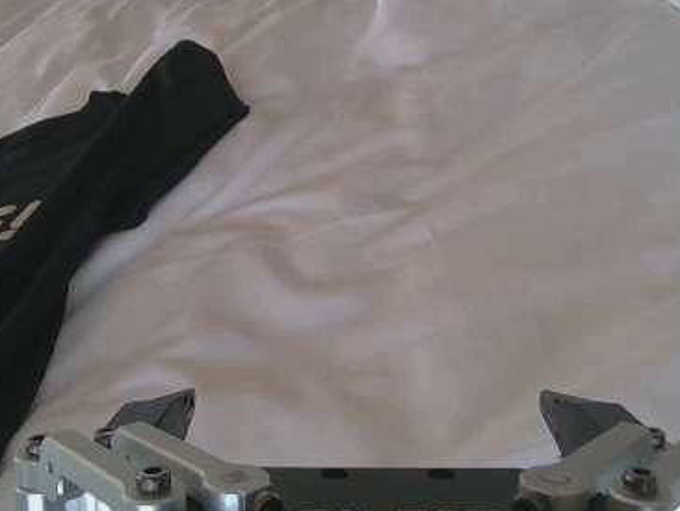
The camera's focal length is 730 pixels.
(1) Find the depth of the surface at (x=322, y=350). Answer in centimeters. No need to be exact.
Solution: roughly 34 cm
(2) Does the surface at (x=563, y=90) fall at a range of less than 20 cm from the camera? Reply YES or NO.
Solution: NO
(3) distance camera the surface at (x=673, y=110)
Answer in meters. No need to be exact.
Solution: roughly 0.41 m
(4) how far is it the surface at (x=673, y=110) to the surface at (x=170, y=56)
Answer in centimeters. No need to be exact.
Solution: roughly 40 cm
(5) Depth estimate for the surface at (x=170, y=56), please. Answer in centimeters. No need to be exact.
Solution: roughly 61 cm
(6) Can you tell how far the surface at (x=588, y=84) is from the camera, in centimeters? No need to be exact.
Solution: roughly 47 cm
